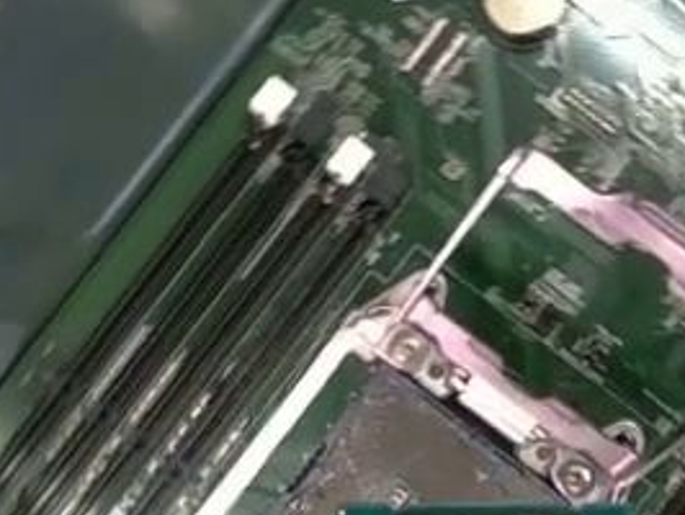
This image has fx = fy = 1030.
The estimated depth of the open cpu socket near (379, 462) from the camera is 8.9 inches.
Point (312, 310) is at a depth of 8.9 inches.
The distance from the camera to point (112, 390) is 9.0 inches.
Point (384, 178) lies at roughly 8.5 inches from the camera.
